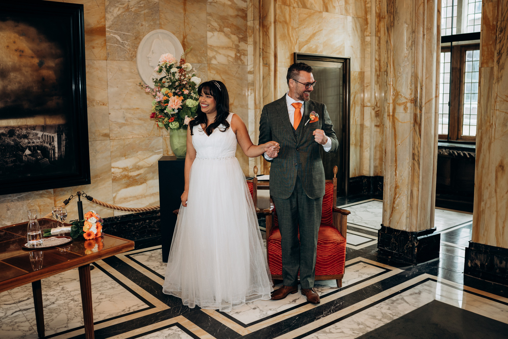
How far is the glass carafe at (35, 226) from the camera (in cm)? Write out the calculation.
Edge pixels: (33, 209), (35, 247)
Real span ≈ 21.7 cm
Span in pixels = √((35 - 33)² + (247 - 209)²) = 38 px
Focal length ≈ 490 px
Distance = focal length × real span / span in pixels = 490 × 21.7 / 38 = 279.8 cm
